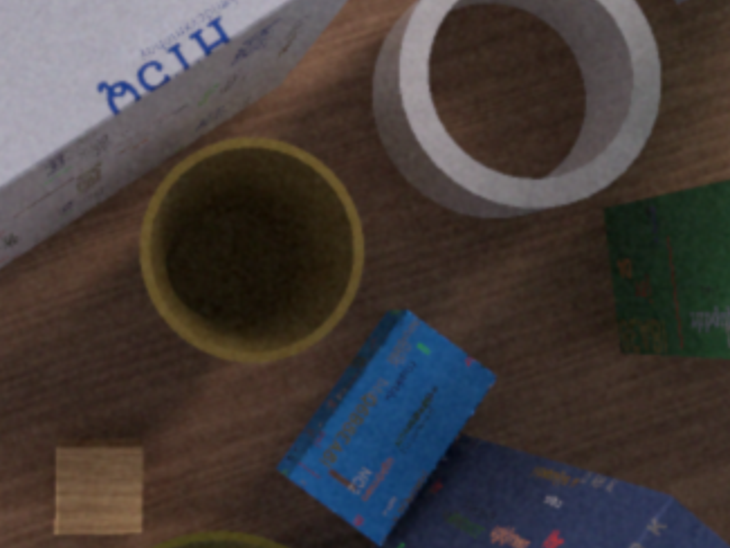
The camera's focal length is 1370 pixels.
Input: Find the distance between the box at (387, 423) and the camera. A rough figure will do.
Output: 20 inches
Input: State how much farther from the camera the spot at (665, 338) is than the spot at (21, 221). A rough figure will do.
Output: 5 inches
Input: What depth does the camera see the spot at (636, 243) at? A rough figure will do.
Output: 21 inches
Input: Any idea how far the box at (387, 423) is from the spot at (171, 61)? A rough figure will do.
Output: 9 inches
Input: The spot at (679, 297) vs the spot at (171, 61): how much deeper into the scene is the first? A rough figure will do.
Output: 7 inches
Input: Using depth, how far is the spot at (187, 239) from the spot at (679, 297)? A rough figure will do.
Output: 7 inches
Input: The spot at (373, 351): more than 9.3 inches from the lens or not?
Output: yes
